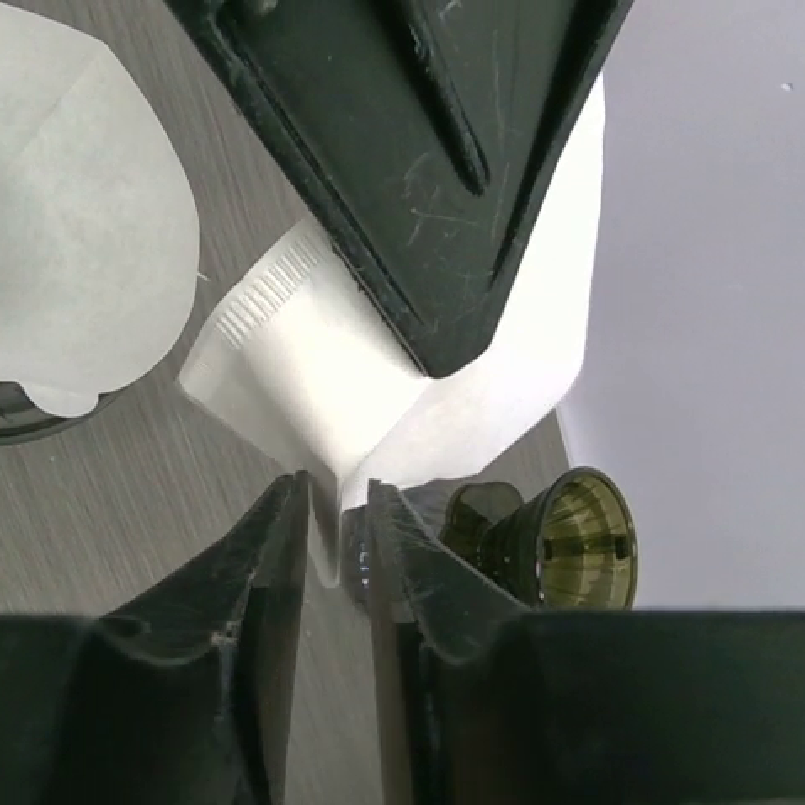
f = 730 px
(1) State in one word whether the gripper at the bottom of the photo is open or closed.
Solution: Open
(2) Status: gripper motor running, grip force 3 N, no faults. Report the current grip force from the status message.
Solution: 3 N
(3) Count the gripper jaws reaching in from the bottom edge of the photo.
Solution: Two
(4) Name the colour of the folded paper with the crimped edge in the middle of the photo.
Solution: White
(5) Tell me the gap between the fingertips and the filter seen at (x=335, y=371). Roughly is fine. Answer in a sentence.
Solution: The fingertips are 3 centimetres from the filter seen at (x=335, y=371).
